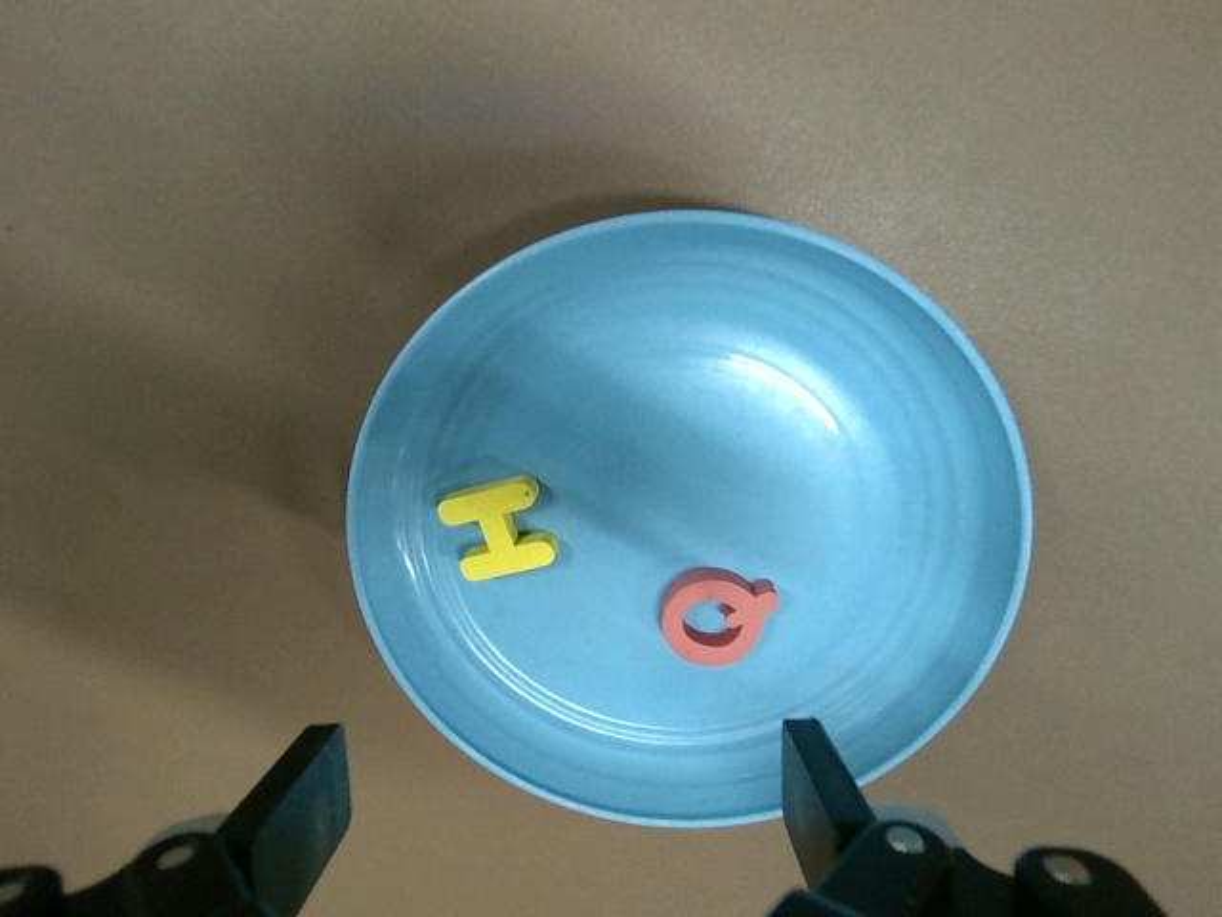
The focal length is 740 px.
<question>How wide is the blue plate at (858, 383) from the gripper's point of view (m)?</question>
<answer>About 0.193 meters</answer>
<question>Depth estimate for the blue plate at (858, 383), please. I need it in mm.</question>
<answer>About 213 millimeters</answer>
